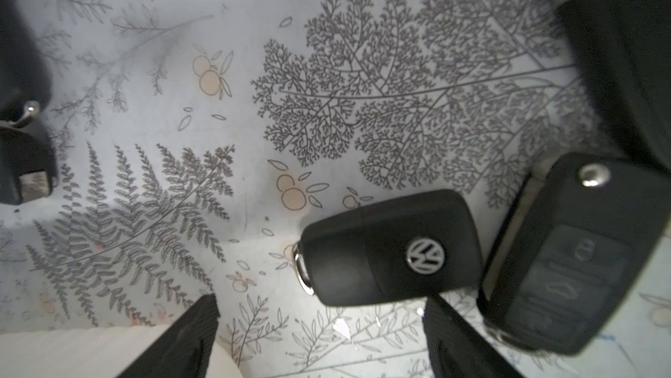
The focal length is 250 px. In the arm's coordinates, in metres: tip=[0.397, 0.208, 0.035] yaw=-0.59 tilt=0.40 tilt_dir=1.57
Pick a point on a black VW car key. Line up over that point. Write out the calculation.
Black VW car key: pixel (399, 248)
Where the gripper would land: (324, 300)
Gap right in the picture ~ 0.028 m
Gap up in the picture ~ 0.023 m
Picture right, in the arm's axes = (cos(yaw), sin(yaw)) = (cos(-0.59), sin(-0.59)) = (0.831, -0.556)
Picture up, in the arm's axes = (-sin(yaw), cos(yaw)) = (0.556, 0.831)
Move = gap right * picture right + gap up * picture up = 0.028 * (0.831, -0.556) + 0.023 * (0.556, 0.831) = (0.036, 0.004) m
Target = tip + move = (0.397, 0.208) + (0.036, 0.004) = (0.433, 0.212) m
Length of the move = sqrt(0.036**2 + 0.004**2) = 0.036 m
Lined up before moving (within 0.02 m)? 0.036 >= 0.02, so no
